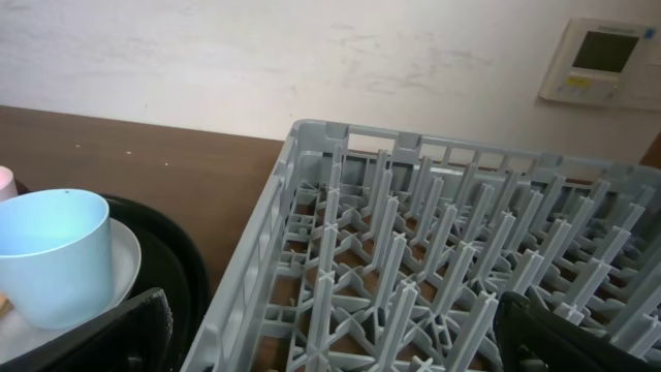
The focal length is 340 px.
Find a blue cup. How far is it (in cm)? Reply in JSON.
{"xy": [56, 252], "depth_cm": 20.4}
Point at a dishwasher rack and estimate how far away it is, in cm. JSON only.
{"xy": [409, 268], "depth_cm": 35.3}
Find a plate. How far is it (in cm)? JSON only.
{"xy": [24, 337], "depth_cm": 24.2}
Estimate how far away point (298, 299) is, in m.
0.29
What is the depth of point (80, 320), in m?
0.24
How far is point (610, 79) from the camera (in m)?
0.53
